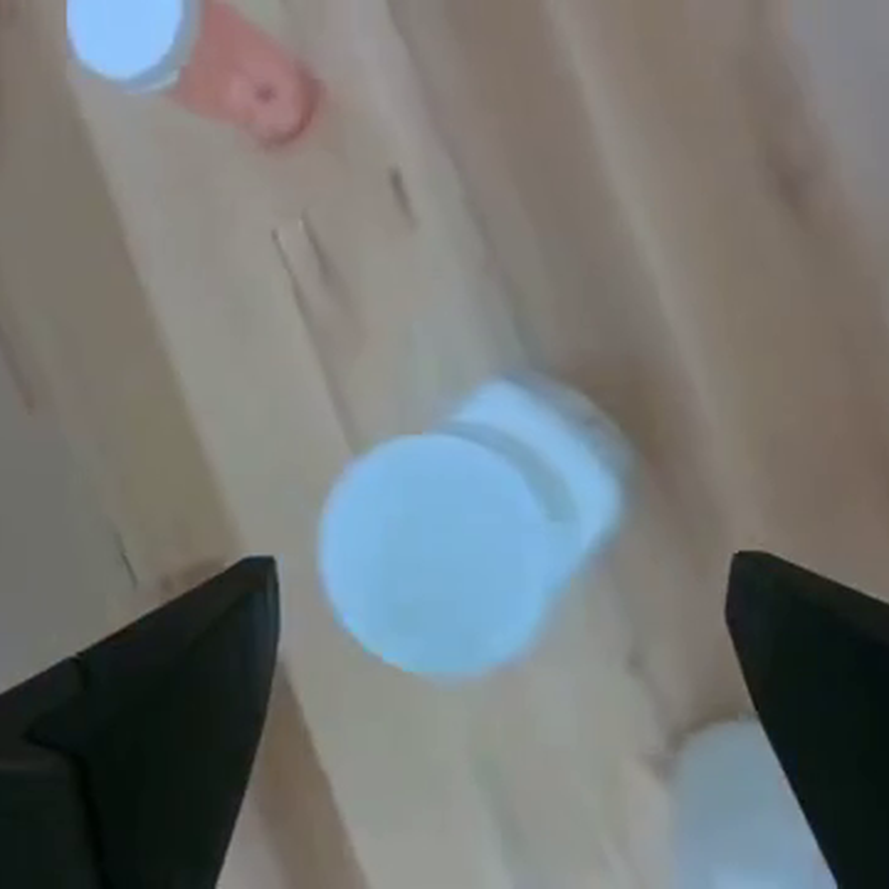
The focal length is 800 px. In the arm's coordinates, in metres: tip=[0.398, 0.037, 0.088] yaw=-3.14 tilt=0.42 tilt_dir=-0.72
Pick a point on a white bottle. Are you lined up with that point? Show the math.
White bottle: at (460, 522)
Going straight down, the gripper lands at: (519, 577)
Offset right in the picture ≈ -0.009 m
Offset up in the picture ≈ 0.008 m
Picture right, in the arm's axes = (cos(yaw), sin(yaw)) = (cos(-3.14), sin(-3.14)) = (-1.000, -0.002)
Picture up, in the arm's axes = (-sin(yaw), cos(yaw)) = (0.002, -1.000)
Move = offset right * picture right + offset up * picture up = -0.009 * (-1.000, -0.002) + 0.008 * (0.002, -1.000) = (0.009, -0.008) m
Goal = tip + move = (0.398, 0.037) + (0.009, -0.008) = (0.407, 0.029) m
Distance to move = sqrt(0.009^2 + (-0.008)^2) = 0.012 m
Lined up (within 0.02 m)? 0.012 < 0.02, so yes
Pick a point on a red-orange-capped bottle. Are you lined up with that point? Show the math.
Red-orange-capped bottle: at (188, 58)
Going straight down, the gripper lands at: (519, 577)
Offset right in the picture ≈ -0.072 m
Offset up in the picture ≈ 0.093 m
Picture right, in the arm's axes = (cos(yaw), sin(yaw)) = (cos(-3.14), sin(-3.14)) = (-1.000, -0.002)
Picture up, in the arm's axes = (-sin(yaw), cos(yaw)) = (0.002, -1.000)
Move = offset right * picture right + offset up * picture up = -0.072 * (-1.000, -0.002) + 0.093 * (0.002, -1.000) = (0.072, -0.093) m
Goal = tip + move = (0.398, 0.037) + (0.072, -0.093) = (0.470, -0.056) m
Distance to move = sqrt(0.072^2 + (-0.093)^2) = 0.118 m
Lined up (within 0.02 m)? 0.118 >= 0.02, so no
